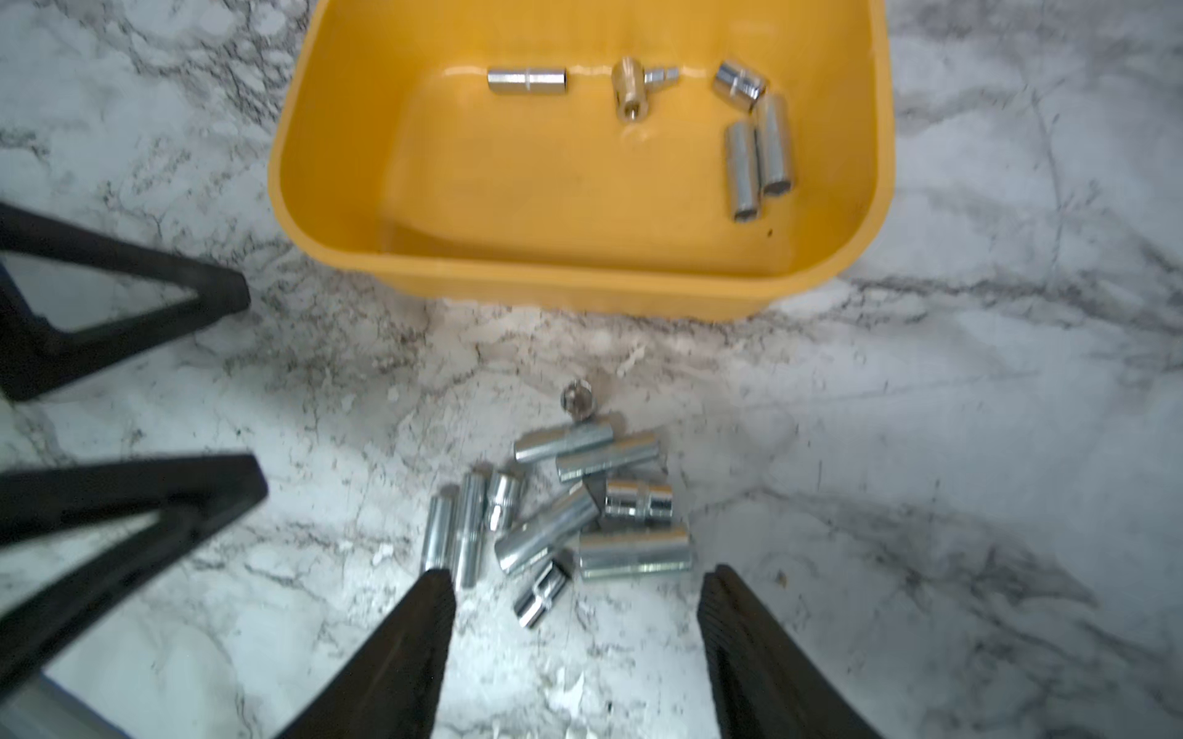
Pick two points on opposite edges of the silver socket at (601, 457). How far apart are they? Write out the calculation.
Real size ~ 4.9 cm
Edges: (557, 469), (659, 443)
Size in the image = sqrt((659 - 557)**2 + (469 - 443)**2) = 105 px
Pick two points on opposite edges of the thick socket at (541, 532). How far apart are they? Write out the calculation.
Real size ~ 5.0 cm
Edges: (498, 563), (593, 498)
Size in the image = sqrt((593 - 498)**2 + (563 - 498)**2) = 115 px
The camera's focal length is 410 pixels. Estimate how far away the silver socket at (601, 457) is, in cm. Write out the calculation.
Distance = focal length * real size / size in the image = 410 * 4.9 / 105 = 19.1 cm
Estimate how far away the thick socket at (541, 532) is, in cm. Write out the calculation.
Distance = focal length * real size / size in the image = 410 * 5.0 / 115 = 17.8 cm
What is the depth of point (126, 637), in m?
0.202
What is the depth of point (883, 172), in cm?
14.8
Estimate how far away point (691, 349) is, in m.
0.207
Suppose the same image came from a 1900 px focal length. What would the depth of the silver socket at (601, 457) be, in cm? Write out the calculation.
Distance = focal length * real size / size in the image = 1900 * 4.9 / 105 = 88.7 cm
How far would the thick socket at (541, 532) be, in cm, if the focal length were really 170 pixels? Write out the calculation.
Distance = focal length * real size / size in the image = 170 * 5.0 / 115 = 7.4 cm
